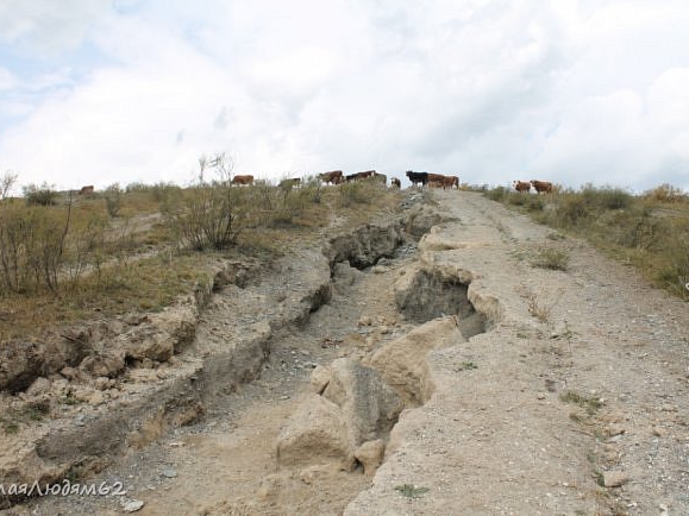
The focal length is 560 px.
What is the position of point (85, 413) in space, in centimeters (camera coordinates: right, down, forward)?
(-311, 186, 666)

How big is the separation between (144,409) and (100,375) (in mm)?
757

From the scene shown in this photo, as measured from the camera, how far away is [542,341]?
296 inches

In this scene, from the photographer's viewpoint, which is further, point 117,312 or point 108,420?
point 117,312

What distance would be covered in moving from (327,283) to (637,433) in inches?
337

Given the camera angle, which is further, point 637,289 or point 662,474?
point 637,289

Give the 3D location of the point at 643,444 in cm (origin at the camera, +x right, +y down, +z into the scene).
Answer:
(263, 164, 498)

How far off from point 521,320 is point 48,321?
6.69m

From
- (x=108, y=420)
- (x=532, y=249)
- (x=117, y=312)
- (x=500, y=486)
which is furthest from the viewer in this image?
(x=532, y=249)

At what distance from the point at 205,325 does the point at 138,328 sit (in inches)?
61.4

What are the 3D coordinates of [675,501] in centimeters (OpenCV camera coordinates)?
(245, 180, 418)

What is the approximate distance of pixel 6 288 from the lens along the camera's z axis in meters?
8.62

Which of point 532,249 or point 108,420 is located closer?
point 108,420

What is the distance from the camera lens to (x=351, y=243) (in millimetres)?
16740

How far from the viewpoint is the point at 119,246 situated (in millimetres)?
12599

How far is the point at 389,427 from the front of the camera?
6.95 m

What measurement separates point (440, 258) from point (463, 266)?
3.36ft

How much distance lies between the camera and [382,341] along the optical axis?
11.1 m

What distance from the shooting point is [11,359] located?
21.9 feet

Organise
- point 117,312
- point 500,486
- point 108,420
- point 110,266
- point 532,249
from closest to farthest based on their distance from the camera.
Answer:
point 500,486 → point 108,420 → point 117,312 → point 110,266 → point 532,249

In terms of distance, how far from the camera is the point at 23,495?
19.0 feet

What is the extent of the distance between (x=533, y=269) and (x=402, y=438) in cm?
692

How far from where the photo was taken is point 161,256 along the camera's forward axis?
38.3 feet
